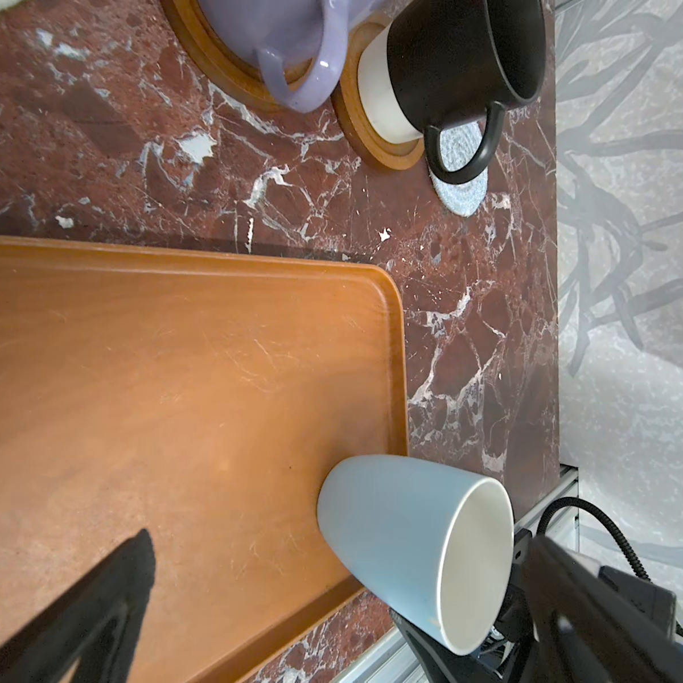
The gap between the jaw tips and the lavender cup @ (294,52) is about 9 inches.
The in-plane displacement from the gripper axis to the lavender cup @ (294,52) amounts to 1 inch to the left and 5 inches up.
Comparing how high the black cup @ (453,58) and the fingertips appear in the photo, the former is higher.
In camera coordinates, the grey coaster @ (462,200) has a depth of 15 inches.
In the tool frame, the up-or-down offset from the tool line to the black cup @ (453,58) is 5 inches up.
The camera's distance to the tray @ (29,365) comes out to 6 inches.
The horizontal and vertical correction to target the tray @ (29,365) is 5 inches to the left and 0 inches up.
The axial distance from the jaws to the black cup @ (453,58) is 8 inches.
